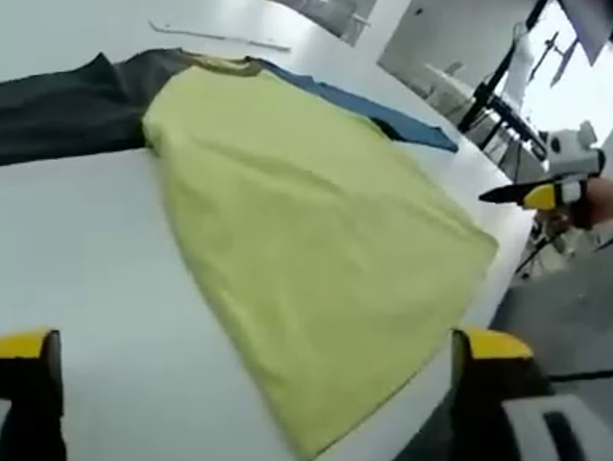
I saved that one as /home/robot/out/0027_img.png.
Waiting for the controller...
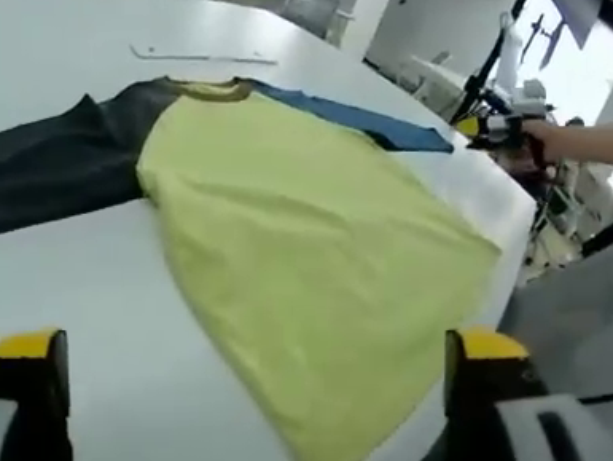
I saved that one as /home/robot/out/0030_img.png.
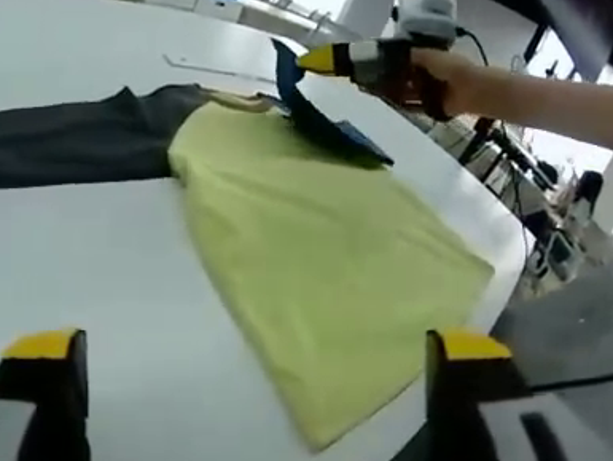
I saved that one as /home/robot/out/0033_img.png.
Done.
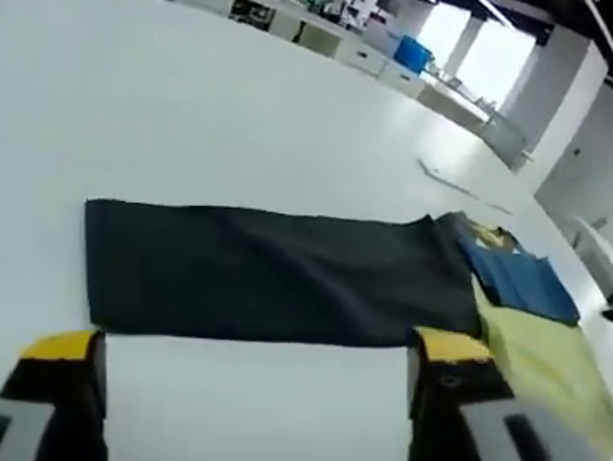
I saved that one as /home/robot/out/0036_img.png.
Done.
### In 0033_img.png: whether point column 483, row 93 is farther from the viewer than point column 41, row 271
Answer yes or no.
yes

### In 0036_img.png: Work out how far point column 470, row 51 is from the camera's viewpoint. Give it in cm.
555.5 cm

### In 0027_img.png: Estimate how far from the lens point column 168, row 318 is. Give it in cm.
16.2 cm

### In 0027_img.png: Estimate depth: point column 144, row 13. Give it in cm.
45.4 cm

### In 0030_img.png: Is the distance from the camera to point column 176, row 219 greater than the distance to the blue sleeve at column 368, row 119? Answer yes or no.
no

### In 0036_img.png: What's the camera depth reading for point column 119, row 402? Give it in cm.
11.8 cm

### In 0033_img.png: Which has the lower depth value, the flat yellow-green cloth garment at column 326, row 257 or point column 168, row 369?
point column 168, row 369

